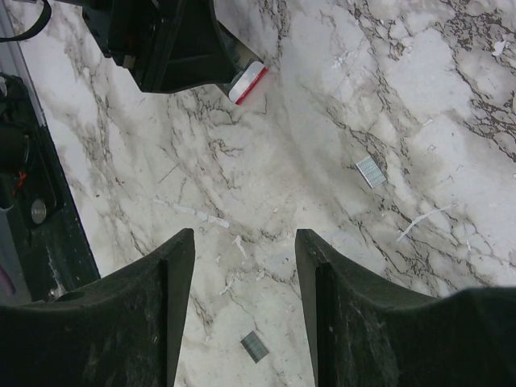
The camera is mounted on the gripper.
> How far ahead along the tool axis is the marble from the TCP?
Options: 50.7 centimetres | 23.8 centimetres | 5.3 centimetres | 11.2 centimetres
11.2 centimetres
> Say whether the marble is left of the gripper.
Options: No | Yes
No
